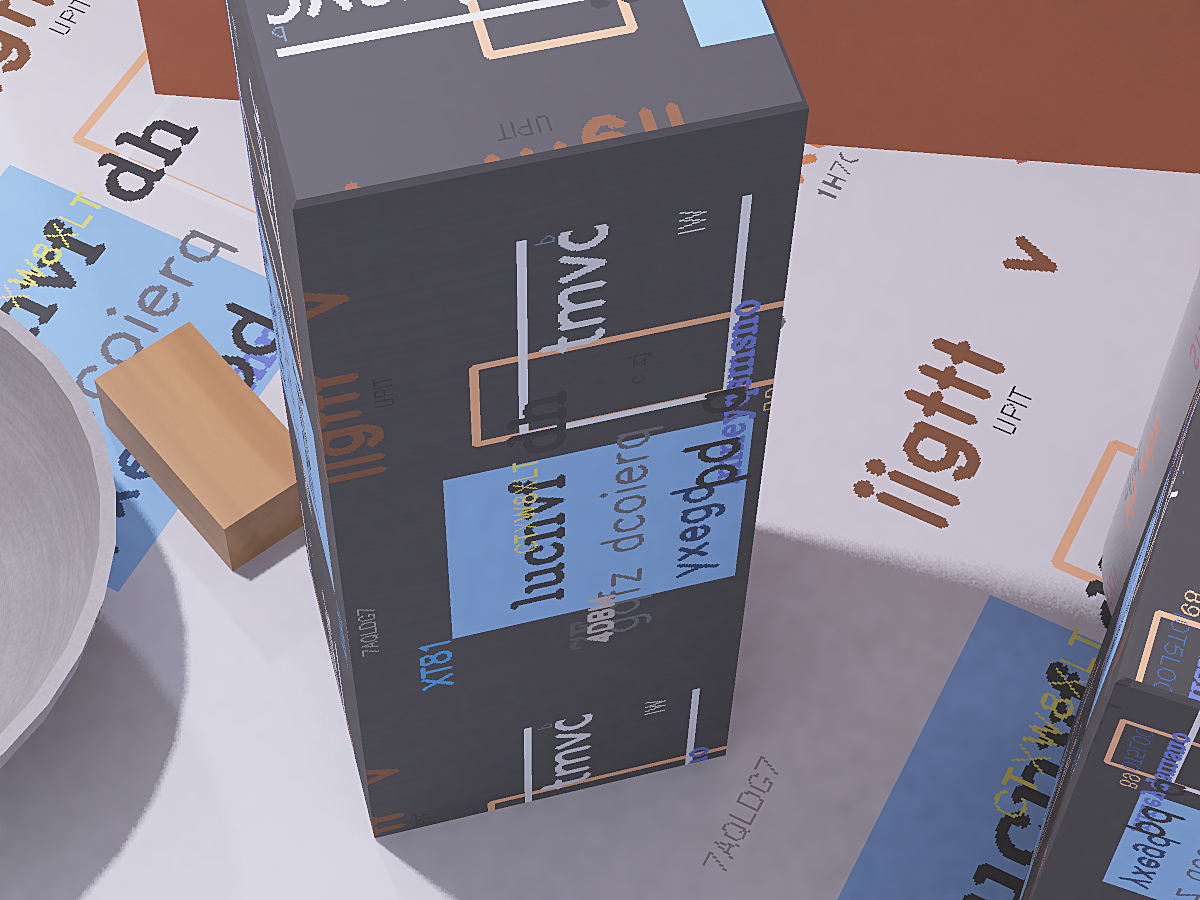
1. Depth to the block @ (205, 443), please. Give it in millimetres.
Around 521 millimeters
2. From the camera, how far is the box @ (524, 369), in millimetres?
Around 375 millimeters
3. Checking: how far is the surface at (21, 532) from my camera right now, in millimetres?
Around 513 millimeters
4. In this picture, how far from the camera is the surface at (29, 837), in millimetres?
Around 491 millimeters
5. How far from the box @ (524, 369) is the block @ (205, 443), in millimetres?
Around 161 millimeters
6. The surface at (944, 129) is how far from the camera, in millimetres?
Around 580 millimeters
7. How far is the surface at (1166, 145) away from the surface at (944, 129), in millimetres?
Around 50 millimeters
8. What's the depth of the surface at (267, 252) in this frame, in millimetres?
Around 419 millimeters
